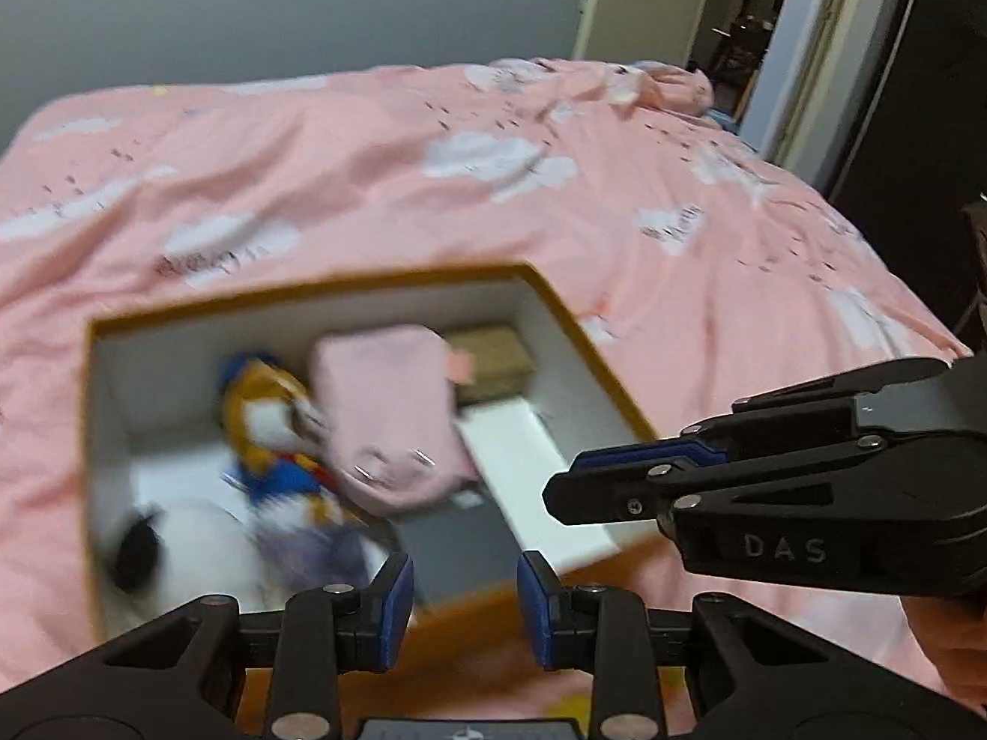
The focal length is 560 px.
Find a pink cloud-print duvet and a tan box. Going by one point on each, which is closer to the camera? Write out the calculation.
Pink cloud-print duvet: pixel (389, 179), depth ≈ 58.4 cm
Tan box: pixel (490, 358), depth ≈ 39.0 cm
Depths: 39.0 < 58.4
Answer: tan box
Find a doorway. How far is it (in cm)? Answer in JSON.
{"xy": [727, 21], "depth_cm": 326.6}
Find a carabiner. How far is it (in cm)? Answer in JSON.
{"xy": [372, 474], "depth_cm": 32.0}
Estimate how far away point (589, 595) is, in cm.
10.6
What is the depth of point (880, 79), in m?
1.284
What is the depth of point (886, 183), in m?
1.439
